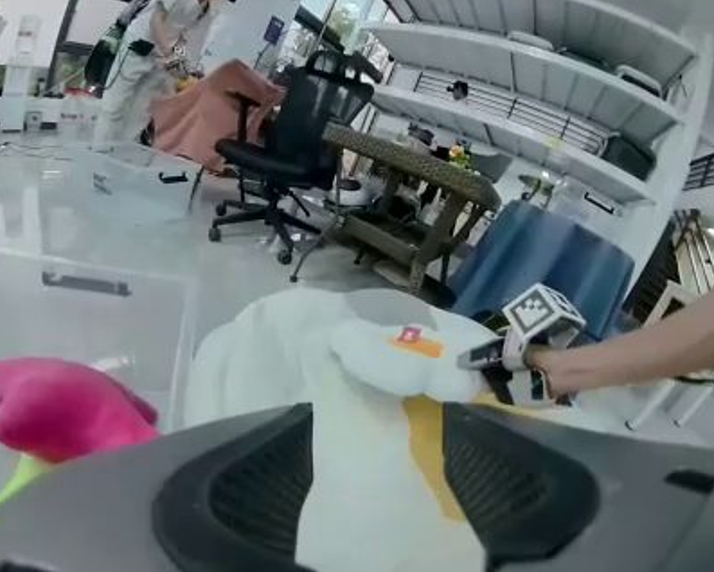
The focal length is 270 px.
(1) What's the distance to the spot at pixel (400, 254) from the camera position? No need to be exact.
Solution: 38 inches, roughly.
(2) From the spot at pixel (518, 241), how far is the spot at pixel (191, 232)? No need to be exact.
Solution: The distance is about 56 inches.
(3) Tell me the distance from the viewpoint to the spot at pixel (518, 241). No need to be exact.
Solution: About 30 inches from the camera.
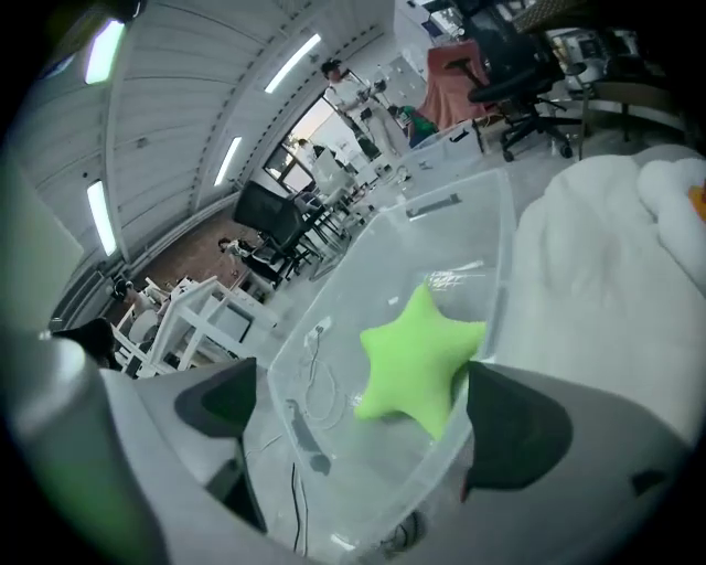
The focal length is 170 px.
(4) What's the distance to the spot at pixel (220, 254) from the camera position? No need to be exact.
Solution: 133 inches, roughly.
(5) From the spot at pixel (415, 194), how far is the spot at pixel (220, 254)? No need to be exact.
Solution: The distance is about 172 inches.
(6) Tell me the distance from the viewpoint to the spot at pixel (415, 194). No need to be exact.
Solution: About 52 inches from the camera.
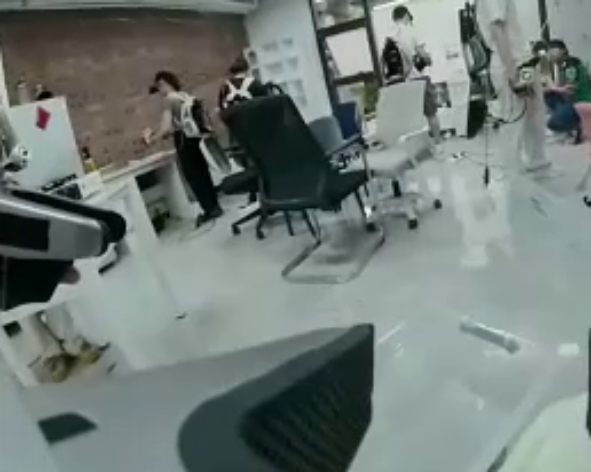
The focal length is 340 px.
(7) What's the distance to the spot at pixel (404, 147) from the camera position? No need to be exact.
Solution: 79 inches, roughly.
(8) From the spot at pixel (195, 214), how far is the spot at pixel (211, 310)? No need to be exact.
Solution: The distance is about 90 inches.
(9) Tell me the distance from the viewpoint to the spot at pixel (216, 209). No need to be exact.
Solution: About 158 inches from the camera.
